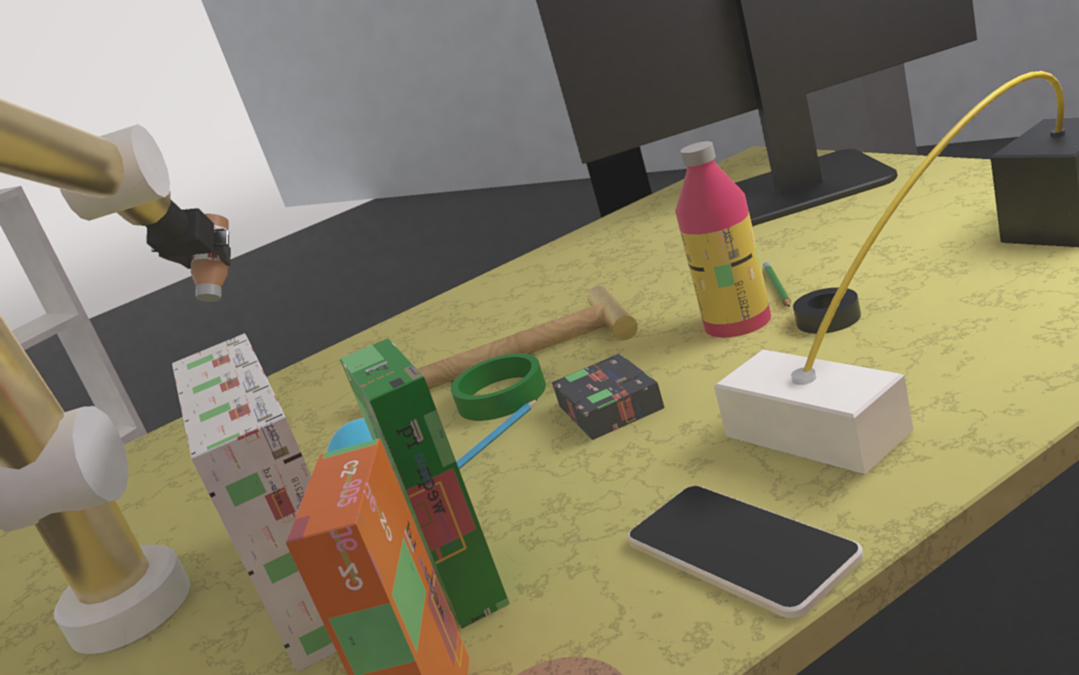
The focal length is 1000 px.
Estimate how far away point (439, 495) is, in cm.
64.2
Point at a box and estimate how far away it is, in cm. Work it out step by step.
Pixel: (608, 396)
Edge pixels: (566, 413), (651, 377)
Apparent size = sqrt((651 - 566)^2 + (413 - 377)^2) = 92 px
Physical size: about 8.1 cm
Depth = focal length * physical size / apparent size = 1000 * 8.1 / 92 = 88.0 cm
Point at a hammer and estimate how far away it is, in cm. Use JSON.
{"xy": [540, 336], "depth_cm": 105.4}
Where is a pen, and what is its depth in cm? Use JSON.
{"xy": [776, 284], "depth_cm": 102.2}
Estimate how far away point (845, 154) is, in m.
1.342
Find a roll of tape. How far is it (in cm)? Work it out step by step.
Pixel: (502, 398)
Edge pixels: (454, 402), (542, 372)
Apparent size = sqrt((542 - 454)^2 + (402 - 372)^2) = 93 px
Physical size: about 8.9 cm
Depth = focal length * physical size / apparent size = 1000 * 8.9 / 93 = 95.7 cm
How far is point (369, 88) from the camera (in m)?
4.983
